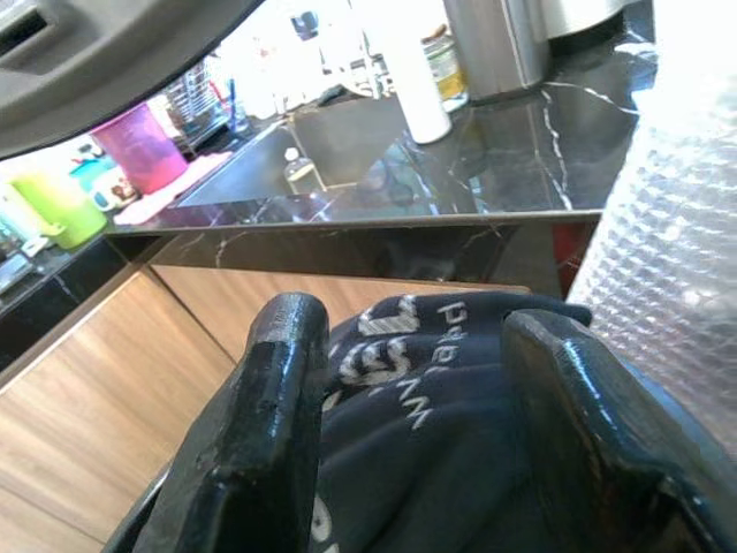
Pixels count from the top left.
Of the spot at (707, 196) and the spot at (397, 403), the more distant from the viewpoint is the spot at (707, 196).
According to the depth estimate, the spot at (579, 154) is 18.2 inches from the camera.
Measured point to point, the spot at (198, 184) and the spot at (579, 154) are 30.6 inches apart.
